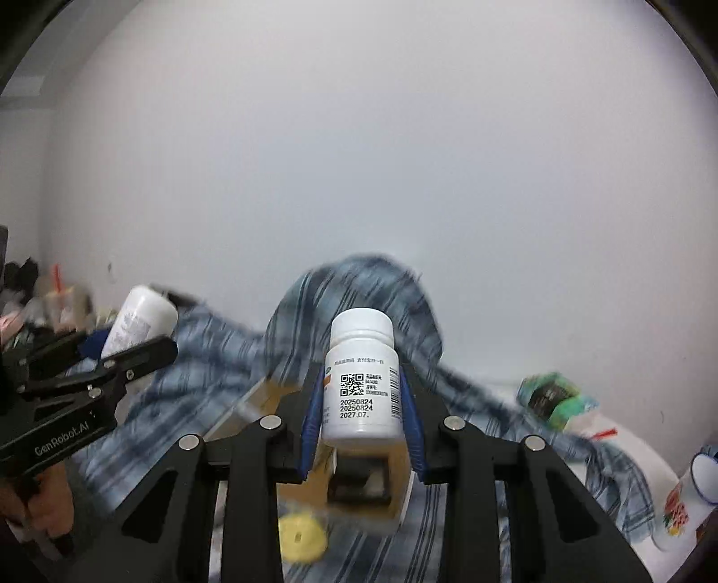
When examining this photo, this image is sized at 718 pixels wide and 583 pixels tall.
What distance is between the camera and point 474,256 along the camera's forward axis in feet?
1.46

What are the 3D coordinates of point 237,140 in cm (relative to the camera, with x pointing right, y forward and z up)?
(-25.9, 48.3, 34.5)

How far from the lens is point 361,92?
40.6 centimetres

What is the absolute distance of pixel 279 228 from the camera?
515mm

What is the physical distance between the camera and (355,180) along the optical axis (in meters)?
0.46

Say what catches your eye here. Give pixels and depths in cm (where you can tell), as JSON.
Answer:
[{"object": "open cardboard box", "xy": [401, 489]}, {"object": "green packet", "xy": [554, 396], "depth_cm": 34.6}, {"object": "large bottle", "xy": [136, 321], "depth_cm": 12.6}, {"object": "small white pill bottle", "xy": [361, 381], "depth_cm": 10.1}, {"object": "printed mug", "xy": [691, 498]}]

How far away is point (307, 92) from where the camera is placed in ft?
1.40

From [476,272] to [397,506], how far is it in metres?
0.39

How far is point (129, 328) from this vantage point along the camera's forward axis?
4.87 inches

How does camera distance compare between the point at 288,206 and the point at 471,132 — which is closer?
the point at 471,132

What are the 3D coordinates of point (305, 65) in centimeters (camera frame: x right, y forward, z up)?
(-10.6, 40.6, 48.0)

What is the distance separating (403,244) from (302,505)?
0.42m

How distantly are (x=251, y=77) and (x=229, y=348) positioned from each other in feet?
1.91

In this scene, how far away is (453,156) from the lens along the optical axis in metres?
0.41

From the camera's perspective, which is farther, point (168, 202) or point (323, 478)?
point (168, 202)

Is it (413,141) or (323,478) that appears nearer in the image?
(323,478)

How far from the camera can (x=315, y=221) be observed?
1.626 feet

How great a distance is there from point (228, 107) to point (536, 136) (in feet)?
2.10
